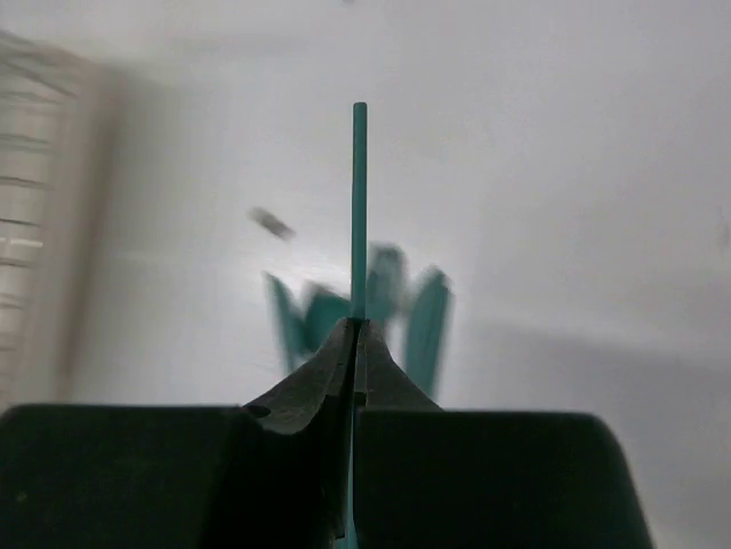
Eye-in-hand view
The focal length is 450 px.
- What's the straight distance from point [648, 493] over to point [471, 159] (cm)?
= 21
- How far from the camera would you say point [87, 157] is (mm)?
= 334
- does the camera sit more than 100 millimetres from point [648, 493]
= yes
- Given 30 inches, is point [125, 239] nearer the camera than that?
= yes
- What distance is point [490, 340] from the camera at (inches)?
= 10
